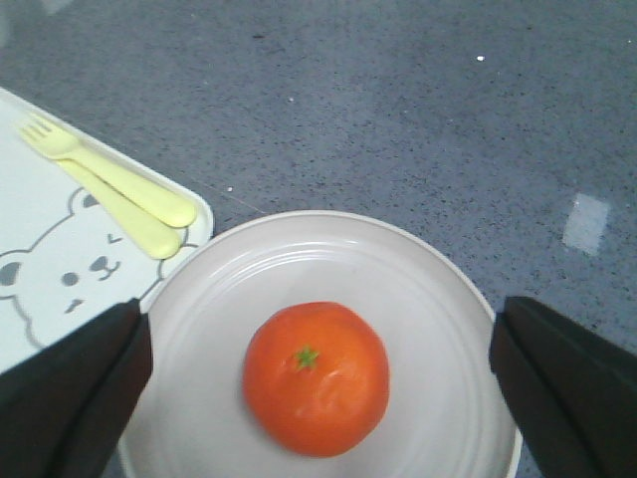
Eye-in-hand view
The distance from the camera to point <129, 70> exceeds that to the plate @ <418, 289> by 143 mm.
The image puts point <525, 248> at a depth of 311 mm.
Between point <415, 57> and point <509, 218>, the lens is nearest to point <509, 218>.
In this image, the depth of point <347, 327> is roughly 225 mm.
